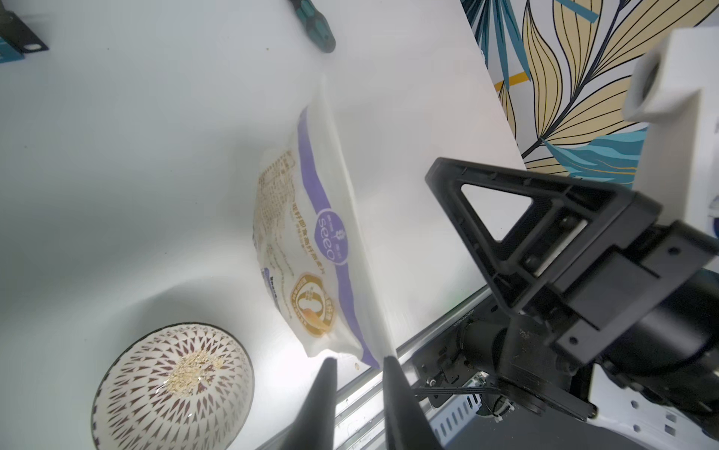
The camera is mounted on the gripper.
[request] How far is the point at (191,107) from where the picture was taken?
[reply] Roughly 294 millimetres from the viewpoint.
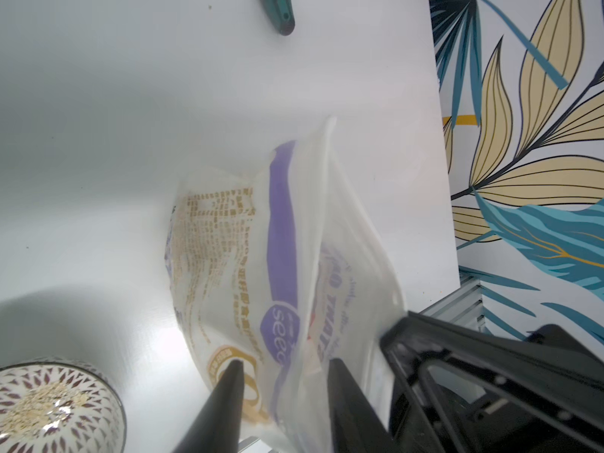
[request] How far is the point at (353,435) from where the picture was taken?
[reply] Roughly 65 millimetres from the viewpoint.
